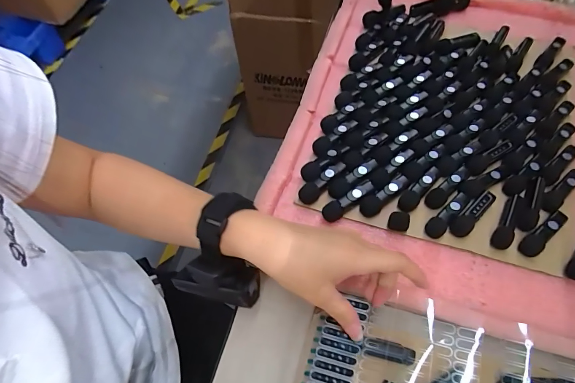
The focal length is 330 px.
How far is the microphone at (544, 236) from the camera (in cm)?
33.1
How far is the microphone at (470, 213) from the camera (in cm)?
34.2
